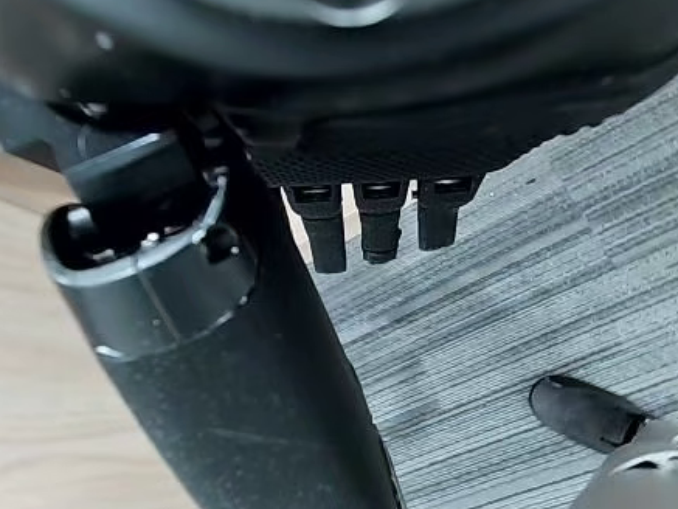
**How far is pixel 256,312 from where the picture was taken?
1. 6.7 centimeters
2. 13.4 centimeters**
1. 6.7 centimeters

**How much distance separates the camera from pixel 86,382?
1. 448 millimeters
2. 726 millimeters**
1. 448 millimeters

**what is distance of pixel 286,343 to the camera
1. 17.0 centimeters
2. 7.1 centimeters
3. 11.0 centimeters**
2. 7.1 centimeters

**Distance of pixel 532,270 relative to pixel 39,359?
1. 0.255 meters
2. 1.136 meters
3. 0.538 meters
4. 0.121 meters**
3. 0.538 meters

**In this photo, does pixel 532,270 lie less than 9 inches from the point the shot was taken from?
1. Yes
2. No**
2. No

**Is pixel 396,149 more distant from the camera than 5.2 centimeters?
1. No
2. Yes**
2. Yes

